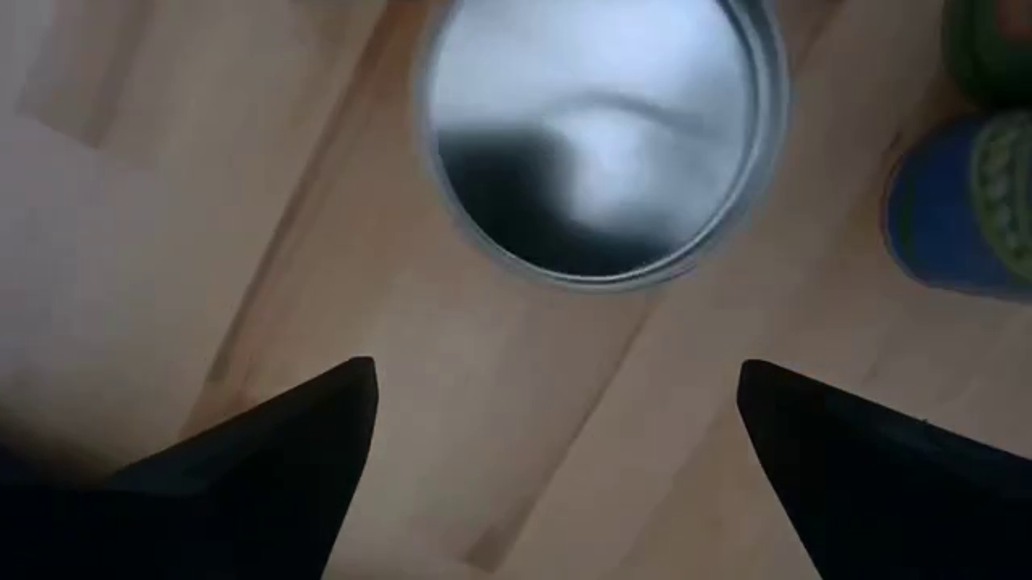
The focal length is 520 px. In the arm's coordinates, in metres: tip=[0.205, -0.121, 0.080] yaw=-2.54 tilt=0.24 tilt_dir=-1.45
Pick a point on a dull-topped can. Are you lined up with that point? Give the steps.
Dull-topped can: pixel (958, 210)
Going straight down, the gripper lands at: (521, 314)
Gap right in the image ≈ 0.135 m
Gap up in the image ≈ 0.038 m
Image right, in the arm's axes = (cos(yaw), sin(yaw)) = (cos(-2.54), sin(-2.54)) = (-0.824, -0.566)
Image up, in the arm's axes = (-sin(yaw), cos(yaw)) = (0.566, -0.824)
Move = gap right · image right + gap up · image up = 0.135 · (-0.824, -0.566) + 0.038 · (0.566, -0.824) = (-0.090, -0.108) m
New position = tip + move = (0.205, -0.121) + (-0.090, -0.108) = (0.115, -0.229) m
Length of the move = √((-0.090)² + (-0.108)²) = 0.141 m
Lined up (within 0.02 m)? 0.141 ≥ 0.02, so no
